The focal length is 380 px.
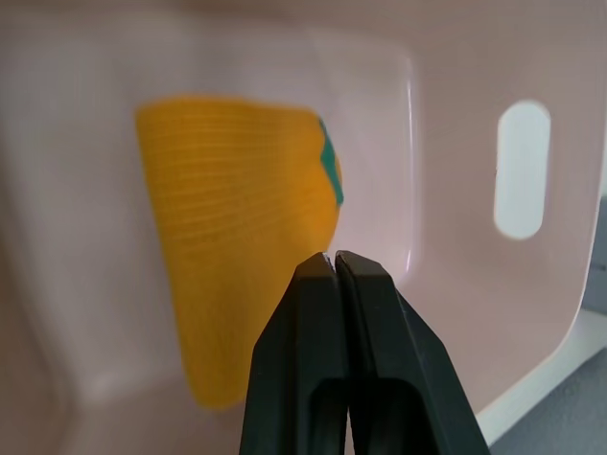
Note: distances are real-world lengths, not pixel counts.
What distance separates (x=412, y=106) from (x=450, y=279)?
0.101m

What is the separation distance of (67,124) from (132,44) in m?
0.035

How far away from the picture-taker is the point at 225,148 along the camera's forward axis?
12.4 centimetres

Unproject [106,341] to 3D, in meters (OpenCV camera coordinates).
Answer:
(-0.078, 0.046, 0.149)

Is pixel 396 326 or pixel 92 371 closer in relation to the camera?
pixel 396 326

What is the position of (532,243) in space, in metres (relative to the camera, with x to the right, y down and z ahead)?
(0.116, 0.008, 0.187)

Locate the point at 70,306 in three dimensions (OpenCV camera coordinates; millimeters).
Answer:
(-87, 29, 139)

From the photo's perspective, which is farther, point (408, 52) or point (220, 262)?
point (408, 52)

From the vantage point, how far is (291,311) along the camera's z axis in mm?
72

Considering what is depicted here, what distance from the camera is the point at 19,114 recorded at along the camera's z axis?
0.117 m

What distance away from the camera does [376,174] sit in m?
0.209

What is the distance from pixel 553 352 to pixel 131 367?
0.185 meters

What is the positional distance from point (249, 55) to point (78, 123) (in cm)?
6.9

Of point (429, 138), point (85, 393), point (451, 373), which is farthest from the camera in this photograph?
point (429, 138)

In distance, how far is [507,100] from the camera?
0.584 feet

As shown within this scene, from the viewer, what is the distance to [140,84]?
13.0 cm

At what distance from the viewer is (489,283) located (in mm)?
201

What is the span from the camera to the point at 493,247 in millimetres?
201

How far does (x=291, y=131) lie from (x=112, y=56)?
0.069 metres

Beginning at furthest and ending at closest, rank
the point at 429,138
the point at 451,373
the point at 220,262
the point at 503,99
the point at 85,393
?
the point at 429,138, the point at 503,99, the point at 85,393, the point at 220,262, the point at 451,373

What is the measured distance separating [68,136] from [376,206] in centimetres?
15.1

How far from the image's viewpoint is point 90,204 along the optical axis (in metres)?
0.132
